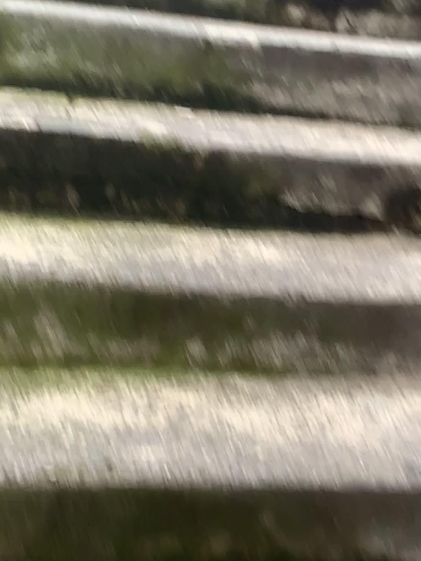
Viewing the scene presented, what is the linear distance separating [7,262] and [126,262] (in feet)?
0.60

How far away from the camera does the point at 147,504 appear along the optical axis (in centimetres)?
112

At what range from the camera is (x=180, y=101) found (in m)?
1.79

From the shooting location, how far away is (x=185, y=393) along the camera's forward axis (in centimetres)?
131

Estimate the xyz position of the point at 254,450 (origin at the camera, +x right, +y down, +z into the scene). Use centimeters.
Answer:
(6, 23, 119)

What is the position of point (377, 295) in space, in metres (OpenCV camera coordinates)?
(0.27, 0.02, 1.41)

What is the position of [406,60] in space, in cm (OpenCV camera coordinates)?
(43, -49, 192)

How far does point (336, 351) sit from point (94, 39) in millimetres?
872

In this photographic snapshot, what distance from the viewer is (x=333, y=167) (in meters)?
1.65

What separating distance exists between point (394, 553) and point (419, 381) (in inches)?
12.7

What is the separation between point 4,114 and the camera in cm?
159

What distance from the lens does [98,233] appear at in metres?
1.49

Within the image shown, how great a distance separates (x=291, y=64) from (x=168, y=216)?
0.51 meters

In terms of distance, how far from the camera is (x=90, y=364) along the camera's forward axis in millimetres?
1349

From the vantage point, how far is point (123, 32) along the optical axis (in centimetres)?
186

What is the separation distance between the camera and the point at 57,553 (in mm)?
1110
